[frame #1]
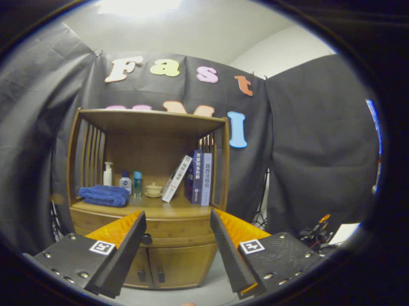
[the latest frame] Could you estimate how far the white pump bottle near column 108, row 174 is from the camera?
The white pump bottle near column 108, row 174 sits about 0.551 m away.
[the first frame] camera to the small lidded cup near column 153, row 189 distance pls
It's about 0.593 m away.
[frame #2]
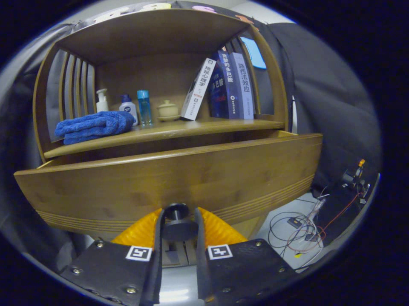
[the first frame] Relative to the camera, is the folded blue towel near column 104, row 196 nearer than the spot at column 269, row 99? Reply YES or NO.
YES
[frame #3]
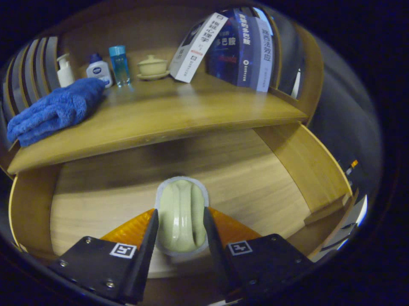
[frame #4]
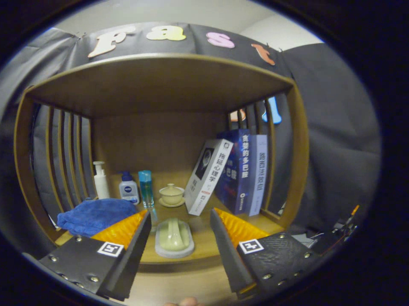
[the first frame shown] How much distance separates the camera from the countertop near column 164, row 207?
Approximately 0.483 m.
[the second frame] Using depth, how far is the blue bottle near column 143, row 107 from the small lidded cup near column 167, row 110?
Looks like 0.088 m.
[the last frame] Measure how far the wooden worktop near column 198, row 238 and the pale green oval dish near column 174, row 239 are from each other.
Just about 0.080 m.
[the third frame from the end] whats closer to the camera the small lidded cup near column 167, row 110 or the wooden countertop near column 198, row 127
The wooden countertop is in front.
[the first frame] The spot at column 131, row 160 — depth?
Somewhere near 0.674 m.
